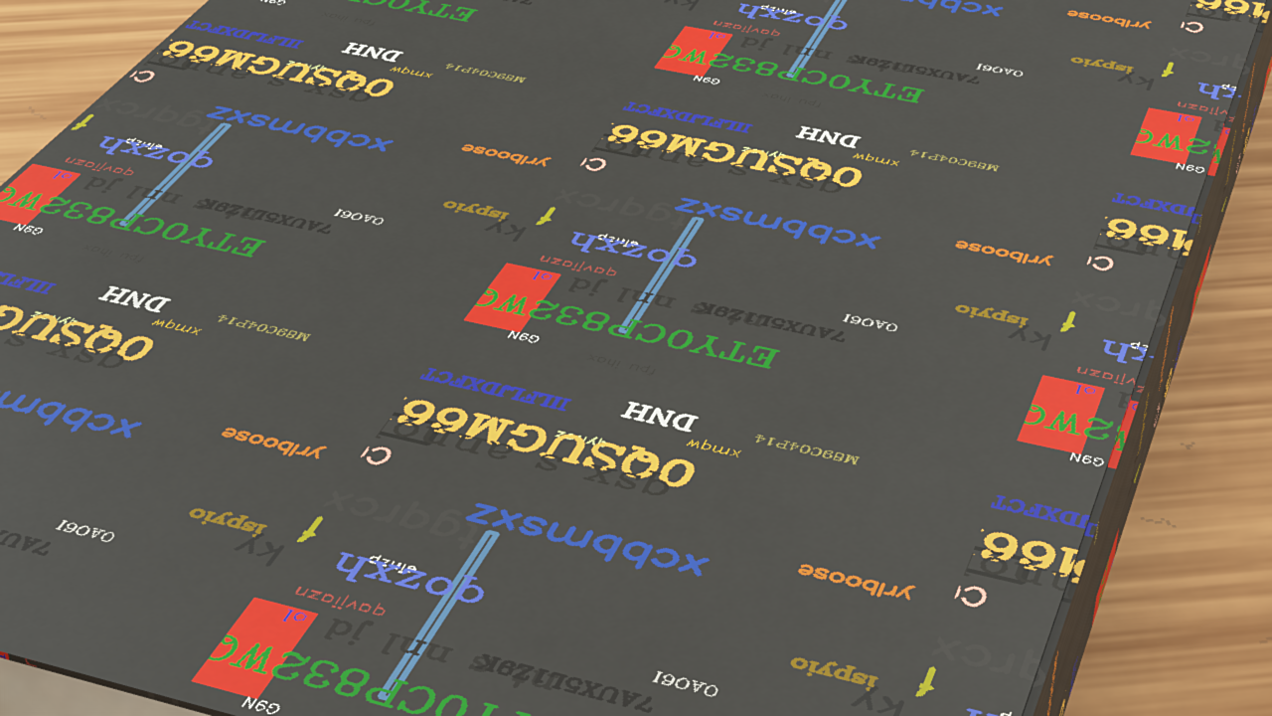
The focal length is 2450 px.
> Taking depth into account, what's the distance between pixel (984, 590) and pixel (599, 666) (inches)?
1.8 inches.
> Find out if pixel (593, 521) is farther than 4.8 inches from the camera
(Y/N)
Y.
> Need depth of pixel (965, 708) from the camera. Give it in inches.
10.1 inches.
